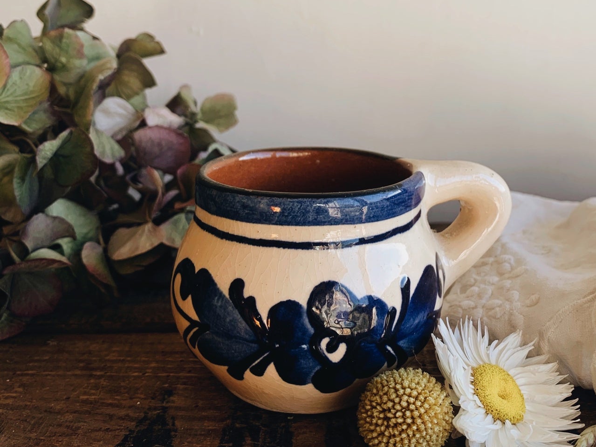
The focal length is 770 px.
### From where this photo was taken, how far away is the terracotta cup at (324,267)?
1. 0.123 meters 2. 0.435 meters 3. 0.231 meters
3. 0.231 meters

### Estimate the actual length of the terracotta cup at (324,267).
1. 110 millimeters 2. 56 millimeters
1. 110 millimeters

